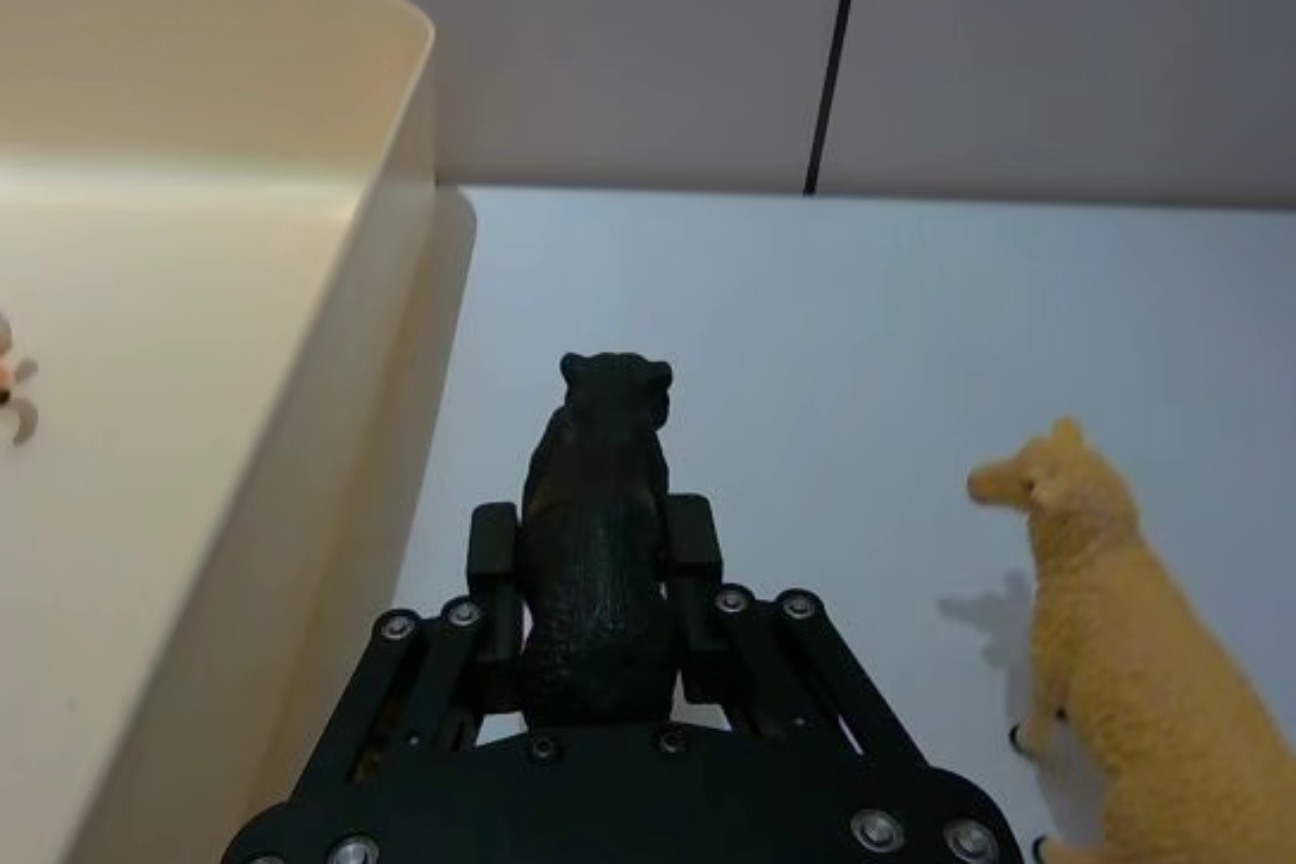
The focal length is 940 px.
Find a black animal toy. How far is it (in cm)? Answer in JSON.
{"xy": [608, 441], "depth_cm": 16.7}
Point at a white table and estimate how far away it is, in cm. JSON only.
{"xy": [858, 360], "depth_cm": 32.0}
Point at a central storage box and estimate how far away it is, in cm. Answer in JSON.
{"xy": [322, 453], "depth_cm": 21.4}
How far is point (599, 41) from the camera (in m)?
0.367
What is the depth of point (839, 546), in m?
0.257
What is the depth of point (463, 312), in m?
0.326
